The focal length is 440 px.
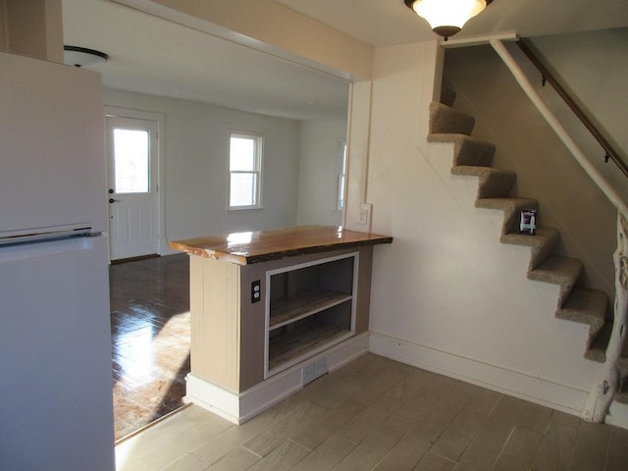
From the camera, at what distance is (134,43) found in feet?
11.0

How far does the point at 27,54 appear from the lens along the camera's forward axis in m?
1.48

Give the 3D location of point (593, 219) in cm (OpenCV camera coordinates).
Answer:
(190, -11, 302)

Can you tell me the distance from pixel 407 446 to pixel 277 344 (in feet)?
3.27

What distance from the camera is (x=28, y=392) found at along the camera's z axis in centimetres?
125

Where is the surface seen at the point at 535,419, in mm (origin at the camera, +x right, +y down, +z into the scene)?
(1233, 1025, 2471)

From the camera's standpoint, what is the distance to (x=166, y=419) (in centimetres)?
233

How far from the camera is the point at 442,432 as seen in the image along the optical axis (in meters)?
2.31

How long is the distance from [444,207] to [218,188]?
481 cm

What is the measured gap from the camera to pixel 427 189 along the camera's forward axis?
2.95m

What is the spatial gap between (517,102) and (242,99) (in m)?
3.75

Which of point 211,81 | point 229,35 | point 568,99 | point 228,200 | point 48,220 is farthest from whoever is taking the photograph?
point 228,200

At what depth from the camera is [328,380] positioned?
9.25ft

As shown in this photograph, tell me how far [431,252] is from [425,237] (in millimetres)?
107

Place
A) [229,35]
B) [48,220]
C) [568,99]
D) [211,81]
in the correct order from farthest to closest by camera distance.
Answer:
[211,81] > [568,99] > [229,35] > [48,220]

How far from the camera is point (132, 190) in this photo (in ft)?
19.6

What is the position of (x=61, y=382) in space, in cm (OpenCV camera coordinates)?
(-76, 44, 133)

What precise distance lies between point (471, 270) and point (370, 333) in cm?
89

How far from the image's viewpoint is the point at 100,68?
14.1 ft

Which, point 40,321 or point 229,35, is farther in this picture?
point 229,35

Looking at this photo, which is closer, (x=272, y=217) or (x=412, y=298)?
(x=412, y=298)

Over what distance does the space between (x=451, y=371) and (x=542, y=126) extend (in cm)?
185

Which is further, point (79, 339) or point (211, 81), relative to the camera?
point (211, 81)
